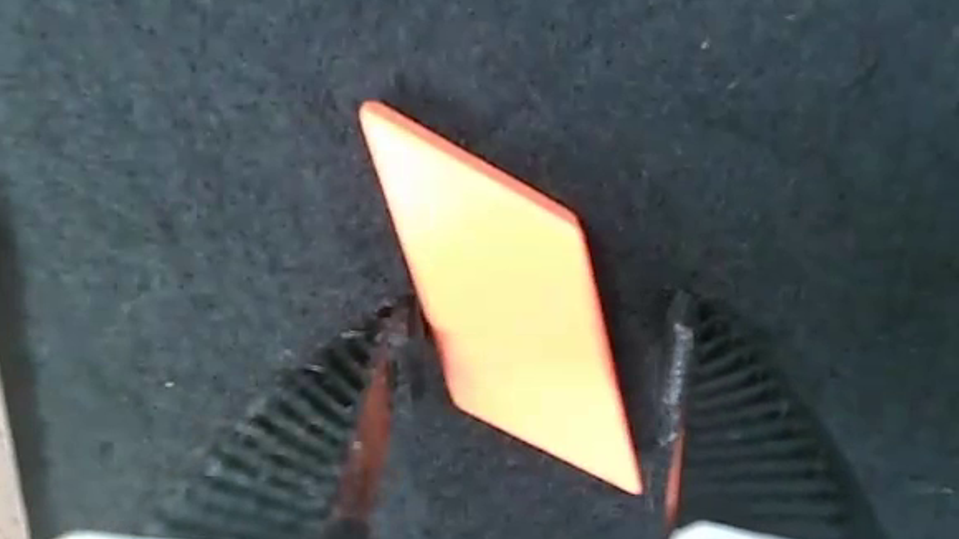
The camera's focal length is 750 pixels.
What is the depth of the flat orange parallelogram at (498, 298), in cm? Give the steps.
True size ≈ 2.8 cm
Opposite edges: (428, 322), (590, 268)
Size in pixels = √((590 − 428)² + (322 − 268)²) = 171 px
Depth = focal length × true size / size in pixels = 750 × 2.8 / 171 = 12.3 cm
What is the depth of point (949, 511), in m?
0.140
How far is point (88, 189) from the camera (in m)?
0.116
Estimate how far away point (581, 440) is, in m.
0.130
